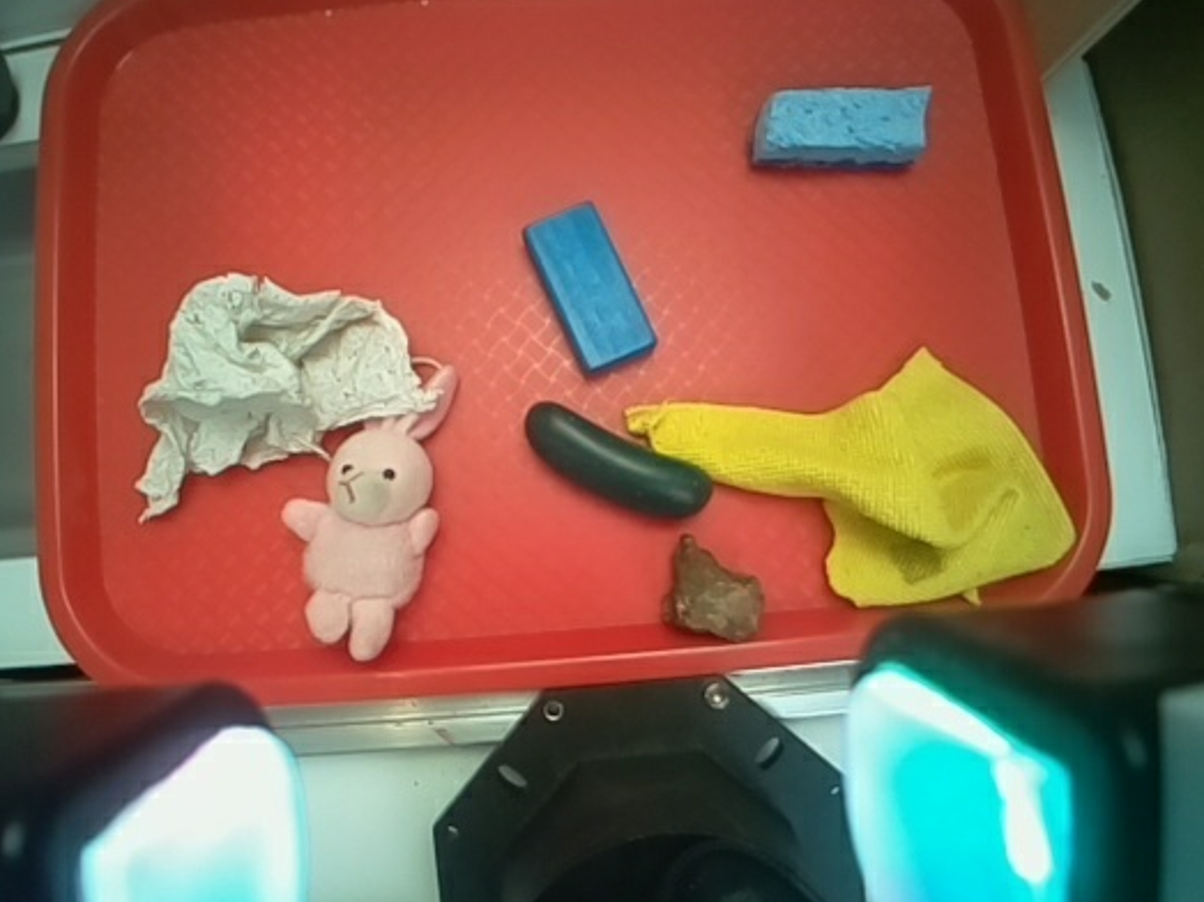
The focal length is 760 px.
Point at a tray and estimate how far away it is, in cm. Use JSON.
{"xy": [346, 102], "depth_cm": 30.2}
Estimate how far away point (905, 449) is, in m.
0.278
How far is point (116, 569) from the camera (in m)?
0.284
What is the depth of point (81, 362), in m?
0.287
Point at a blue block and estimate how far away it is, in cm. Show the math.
Location: (588, 286)
Edges: (556, 215), (624, 361)
Size in the image = sqrt((624 - 556)^2 + (361 - 215)^2) = 161 px
Actual size: about 6.0 cm
Depth = focal length * actual size / size in the image = 760 * 6.0 / 161 = 28.3 cm
